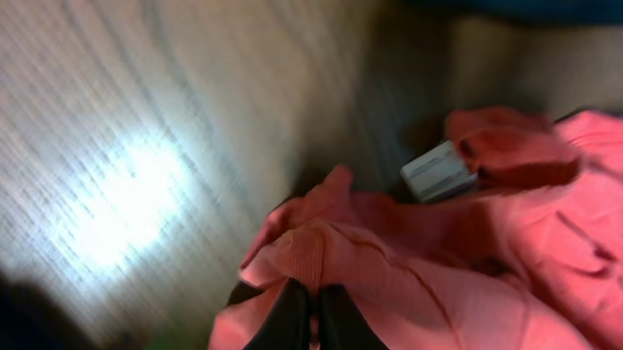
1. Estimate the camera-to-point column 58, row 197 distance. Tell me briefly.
From where the picture was taken, point column 58, row 197 is about 0.16 m away.
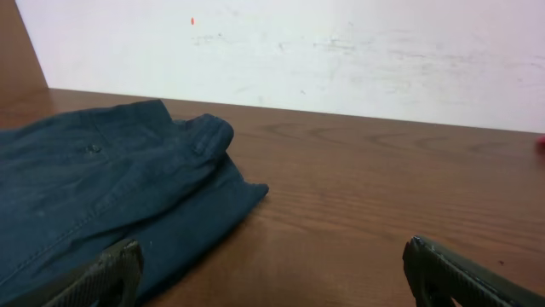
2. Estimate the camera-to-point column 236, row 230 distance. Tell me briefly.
From where the picture was taken, point column 236, row 230 is about 0.32 m away.
